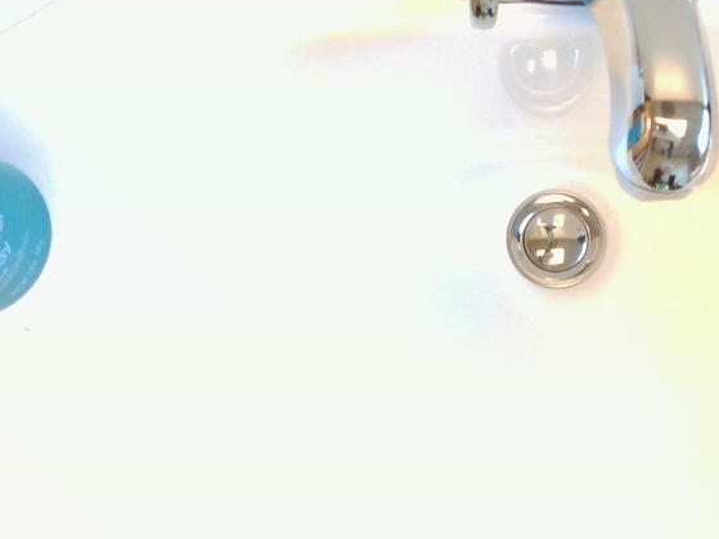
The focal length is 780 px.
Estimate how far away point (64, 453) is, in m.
0.45
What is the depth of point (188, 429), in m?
0.45
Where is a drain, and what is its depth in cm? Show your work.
Position in the image: (557, 239)
Edge pixels: (507, 239), (602, 239)
Size in the image = 602 − 507 = 95 px
Actual size ≈ 5.4 cm
Distance = focal length × actual size / size in the image = 780 × 5.4 / 95 = 44.3 cm
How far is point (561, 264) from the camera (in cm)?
44.5
